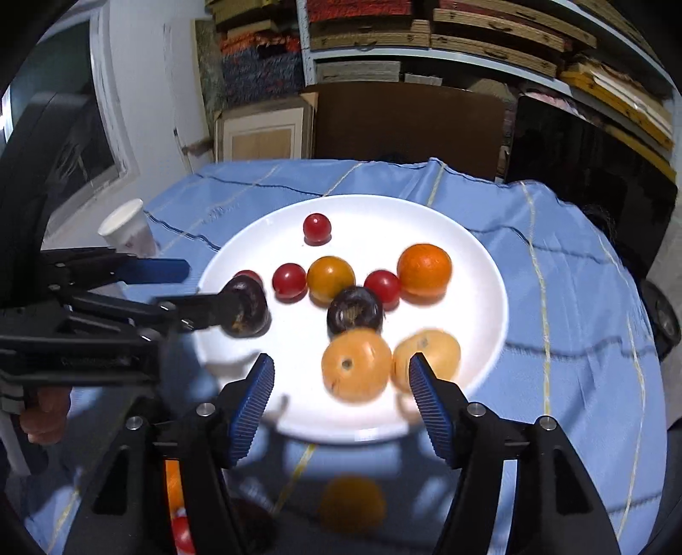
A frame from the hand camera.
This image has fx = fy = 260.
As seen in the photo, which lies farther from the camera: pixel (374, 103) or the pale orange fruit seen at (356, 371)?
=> pixel (374, 103)
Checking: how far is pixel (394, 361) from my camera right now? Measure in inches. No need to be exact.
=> roughly 6 inches
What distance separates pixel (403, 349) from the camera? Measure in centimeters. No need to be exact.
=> roughly 15 centimeters
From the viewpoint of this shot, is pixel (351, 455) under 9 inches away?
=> yes
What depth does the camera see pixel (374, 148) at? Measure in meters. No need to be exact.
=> roughly 1.05 meters
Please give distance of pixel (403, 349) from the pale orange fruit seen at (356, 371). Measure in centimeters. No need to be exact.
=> roughly 3 centimeters
